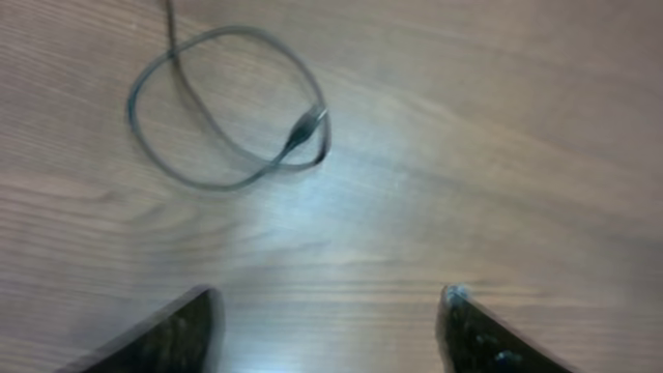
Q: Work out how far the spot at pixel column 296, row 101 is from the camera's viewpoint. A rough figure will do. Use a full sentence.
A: Seen from the camera, the spot at pixel column 296, row 101 lies at a depth of 31 cm.
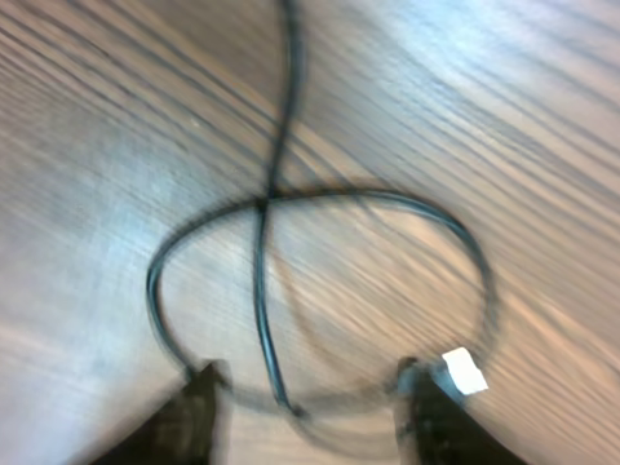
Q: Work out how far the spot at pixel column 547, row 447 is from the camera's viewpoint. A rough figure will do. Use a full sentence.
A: Seen from the camera, the spot at pixel column 547, row 447 lies at a depth of 26 cm.
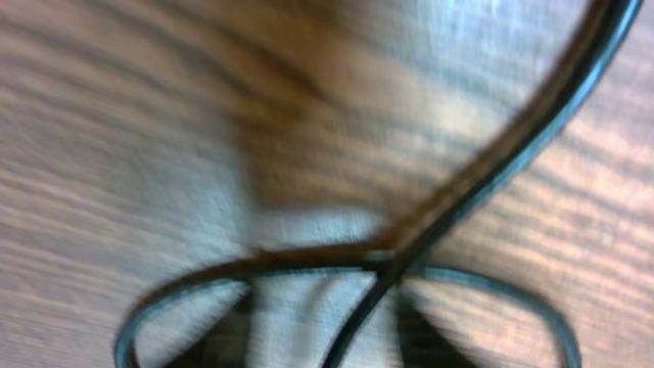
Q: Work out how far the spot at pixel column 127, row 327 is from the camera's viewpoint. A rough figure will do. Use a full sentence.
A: Seen from the camera, the spot at pixel column 127, row 327 lies at a depth of 10 cm.
